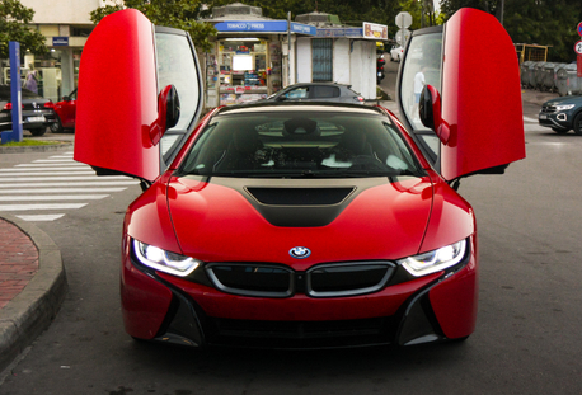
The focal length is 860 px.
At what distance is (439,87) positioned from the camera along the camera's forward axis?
674 centimetres

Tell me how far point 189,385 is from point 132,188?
9.20 metres

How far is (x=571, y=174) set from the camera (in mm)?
14558

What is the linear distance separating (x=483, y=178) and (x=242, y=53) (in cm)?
2307

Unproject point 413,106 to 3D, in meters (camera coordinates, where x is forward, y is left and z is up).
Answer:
(7.85, -1.12, 0.84)

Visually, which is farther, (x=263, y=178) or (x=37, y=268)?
(x=37, y=268)

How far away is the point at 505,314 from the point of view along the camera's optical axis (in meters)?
5.56

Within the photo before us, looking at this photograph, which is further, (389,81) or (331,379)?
(389,81)

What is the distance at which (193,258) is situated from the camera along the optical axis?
427 cm

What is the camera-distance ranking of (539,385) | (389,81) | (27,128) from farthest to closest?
(389,81), (27,128), (539,385)

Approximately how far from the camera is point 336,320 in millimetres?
4158

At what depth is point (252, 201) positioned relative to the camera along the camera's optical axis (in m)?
4.66

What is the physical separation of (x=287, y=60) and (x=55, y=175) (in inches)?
860

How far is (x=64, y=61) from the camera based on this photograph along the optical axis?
41.2 meters

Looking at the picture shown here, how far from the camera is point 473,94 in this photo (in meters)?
6.45

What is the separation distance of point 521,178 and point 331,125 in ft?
29.2

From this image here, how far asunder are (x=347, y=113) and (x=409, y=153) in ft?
1.97

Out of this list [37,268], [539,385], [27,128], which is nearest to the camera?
[539,385]

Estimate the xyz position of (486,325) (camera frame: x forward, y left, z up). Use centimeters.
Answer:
(526, -120, -79)

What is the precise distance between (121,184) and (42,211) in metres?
3.10

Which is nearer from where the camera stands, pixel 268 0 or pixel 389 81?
pixel 268 0

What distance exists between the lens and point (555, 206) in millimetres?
10839

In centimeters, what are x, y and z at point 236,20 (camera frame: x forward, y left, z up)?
(3461, 217, 710)
